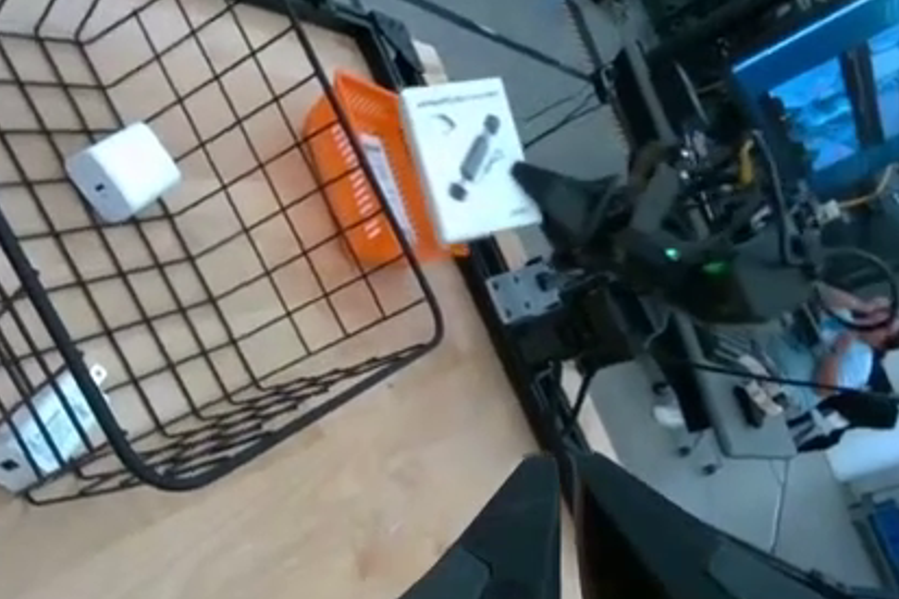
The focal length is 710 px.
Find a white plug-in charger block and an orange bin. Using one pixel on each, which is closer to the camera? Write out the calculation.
White plug-in charger block: at (125, 170), depth ≈ 37.8 cm
Orange bin: at (366, 101), depth ≈ 58.4 cm
Compare the depths: 37.8 < 58.4
Closer to the camera: white plug-in charger block
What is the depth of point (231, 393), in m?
0.420
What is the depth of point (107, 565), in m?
0.325
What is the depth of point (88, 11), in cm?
41.4
